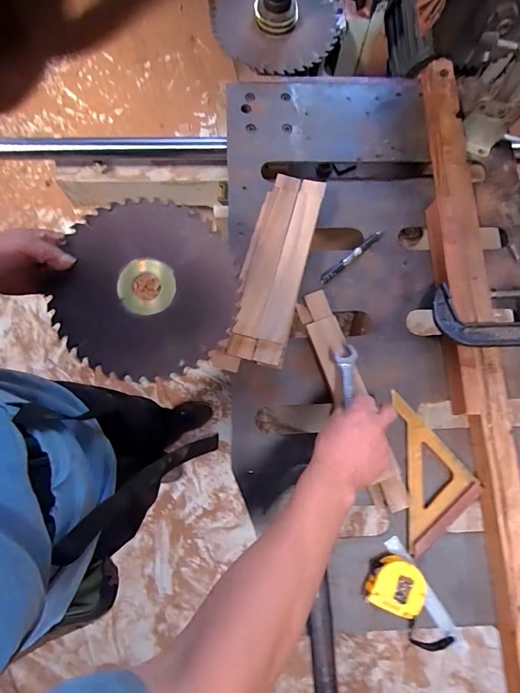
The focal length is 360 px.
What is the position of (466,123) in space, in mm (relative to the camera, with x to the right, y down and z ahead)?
(352, -380, 620)

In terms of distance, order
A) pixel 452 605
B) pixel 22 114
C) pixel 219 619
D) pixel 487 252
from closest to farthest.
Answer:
pixel 219 619 < pixel 452 605 < pixel 487 252 < pixel 22 114

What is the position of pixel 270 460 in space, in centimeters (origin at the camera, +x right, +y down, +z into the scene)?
(1.5, 16.9, 54.3)

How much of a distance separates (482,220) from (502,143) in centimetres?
14.4

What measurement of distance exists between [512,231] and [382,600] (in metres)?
0.61

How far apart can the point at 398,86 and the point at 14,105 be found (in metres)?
1.49

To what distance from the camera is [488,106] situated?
23.04 inches

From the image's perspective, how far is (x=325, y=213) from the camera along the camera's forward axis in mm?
612

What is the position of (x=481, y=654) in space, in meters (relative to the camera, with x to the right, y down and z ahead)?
(0.731, 1.021, 1.206)

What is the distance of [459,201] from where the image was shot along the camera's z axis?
1.903ft

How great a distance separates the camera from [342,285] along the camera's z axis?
594 mm

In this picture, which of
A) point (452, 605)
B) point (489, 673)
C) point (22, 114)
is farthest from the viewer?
point (22, 114)

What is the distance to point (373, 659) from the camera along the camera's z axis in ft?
3.91

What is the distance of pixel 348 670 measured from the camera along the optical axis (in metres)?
1.19

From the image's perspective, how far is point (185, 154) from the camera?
0.73 meters

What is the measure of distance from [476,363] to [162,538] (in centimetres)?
114.2

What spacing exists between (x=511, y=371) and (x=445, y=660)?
46.08 inches

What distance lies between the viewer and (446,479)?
20.99 inches

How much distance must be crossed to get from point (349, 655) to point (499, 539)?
3.385ft

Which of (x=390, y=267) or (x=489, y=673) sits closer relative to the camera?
(x=390, y=267)

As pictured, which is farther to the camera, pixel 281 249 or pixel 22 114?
pixel 22 114

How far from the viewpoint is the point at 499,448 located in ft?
1.69

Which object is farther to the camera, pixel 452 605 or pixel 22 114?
pixel 22 114
